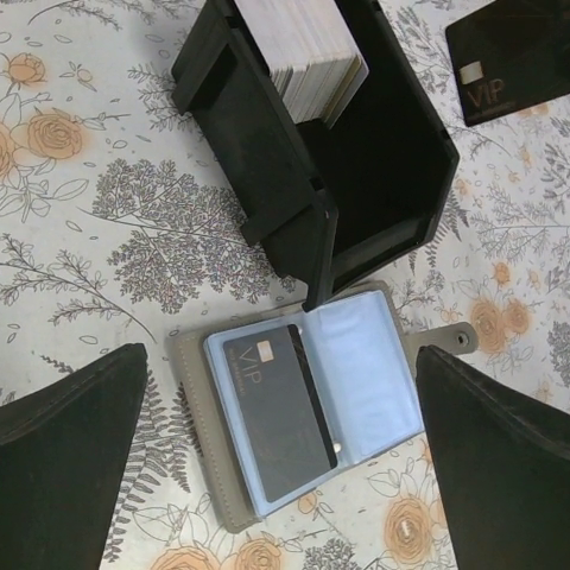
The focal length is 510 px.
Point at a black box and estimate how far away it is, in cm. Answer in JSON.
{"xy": [306, 177], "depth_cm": 24.6}
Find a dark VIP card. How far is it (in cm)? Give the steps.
Position in the image: (267, 361)
Edge pixels: (260, 334), (303, 485)
Apparent size = sqrt((303 - 260)**2 + (485 - 334)**2) = 157 px
Real size ~ 8.3 cm
Distance from the camera = focal length * real size / apparent size = 510 * 8.3 / 157 = 27.0 cm
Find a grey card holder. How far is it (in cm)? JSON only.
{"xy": [453, 337], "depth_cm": 33.8}
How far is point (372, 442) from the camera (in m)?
0.306
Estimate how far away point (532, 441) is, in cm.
8.1
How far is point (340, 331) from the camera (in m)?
0.314
